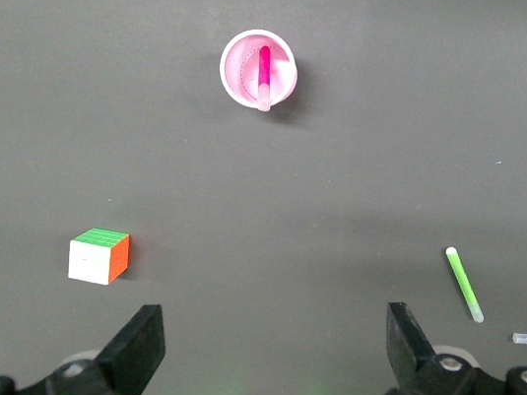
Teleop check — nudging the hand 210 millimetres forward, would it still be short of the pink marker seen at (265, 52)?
Yes.
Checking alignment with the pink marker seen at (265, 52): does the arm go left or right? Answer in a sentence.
To center on the pink marker seen at (265, 52), the arm must translate left.
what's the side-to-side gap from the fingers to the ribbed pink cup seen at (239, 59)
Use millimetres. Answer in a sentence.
For the fingers to line up with the ribbed pink cup seen at (239, 59), the hand should shift 71 millimetres to the left.
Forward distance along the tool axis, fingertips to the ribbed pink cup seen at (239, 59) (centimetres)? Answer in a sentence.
Only counting the approach direction, the ribbed pink cup seen at (239, 59) is forward of the fingertip plane by 36.0 centimetres.
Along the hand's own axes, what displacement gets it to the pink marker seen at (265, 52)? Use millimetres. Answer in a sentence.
It's 37 millimetres to the left, 207 millimetres up and 363 millimetres forward.
